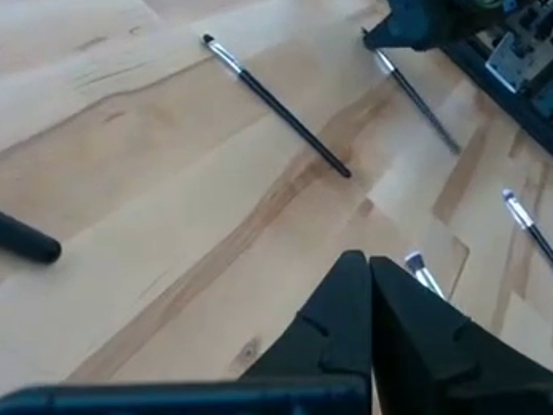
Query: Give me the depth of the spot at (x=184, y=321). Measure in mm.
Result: The spot at (x=184, y=321) sits about 237 millimetres away.
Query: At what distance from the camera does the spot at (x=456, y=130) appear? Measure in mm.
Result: That's 490 millimetres.
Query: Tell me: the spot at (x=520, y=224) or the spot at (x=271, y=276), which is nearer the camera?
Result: That's the spot at (x=271, y=276).
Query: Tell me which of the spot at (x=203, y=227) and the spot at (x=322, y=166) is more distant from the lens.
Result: The spot at (x=322, y=166) lies farther out.
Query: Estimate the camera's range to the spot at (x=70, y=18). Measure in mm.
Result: Roughly 311 millimetres from the viewpoint.
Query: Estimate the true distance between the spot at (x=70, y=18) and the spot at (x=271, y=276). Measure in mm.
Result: Just about 192 millimetres.
